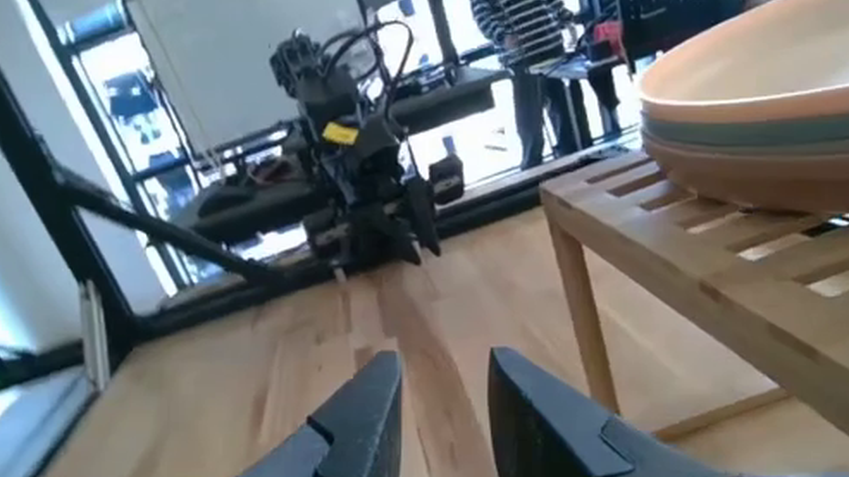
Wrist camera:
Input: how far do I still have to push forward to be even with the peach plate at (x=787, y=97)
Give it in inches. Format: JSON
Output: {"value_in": 2.3}
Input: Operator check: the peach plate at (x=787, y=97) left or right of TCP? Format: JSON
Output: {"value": "right"}
